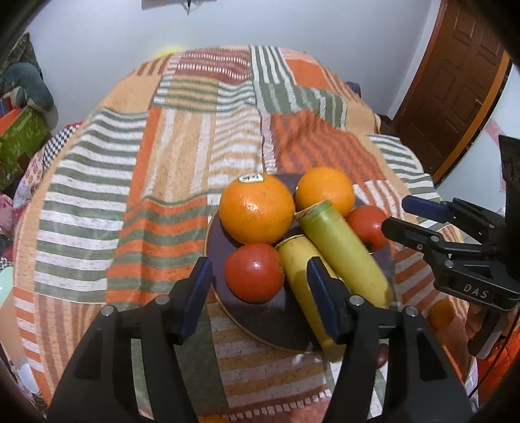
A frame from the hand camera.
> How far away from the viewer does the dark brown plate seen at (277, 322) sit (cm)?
The depth is 13.9 centimeters.
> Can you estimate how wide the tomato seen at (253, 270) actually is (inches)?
Just about 1.7 inches.
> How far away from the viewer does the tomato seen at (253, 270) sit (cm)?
Close to 13.4 centimeters.
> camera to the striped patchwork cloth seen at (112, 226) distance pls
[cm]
The striped patchwork cloth seen at (112, 226) sits about 18.1 centimeters away.
